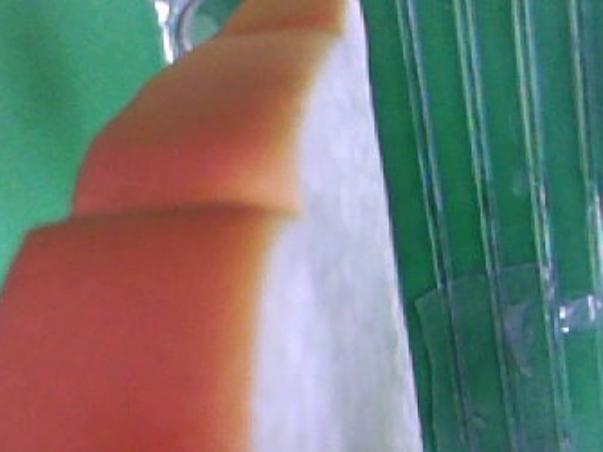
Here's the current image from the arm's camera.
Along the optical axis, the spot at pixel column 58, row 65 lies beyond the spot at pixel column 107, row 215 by 104 mm.
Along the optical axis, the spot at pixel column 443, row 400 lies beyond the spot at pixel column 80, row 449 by 140 mm.
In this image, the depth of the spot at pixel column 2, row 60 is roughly 177 mm.
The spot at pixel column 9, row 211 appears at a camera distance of 187 mm.
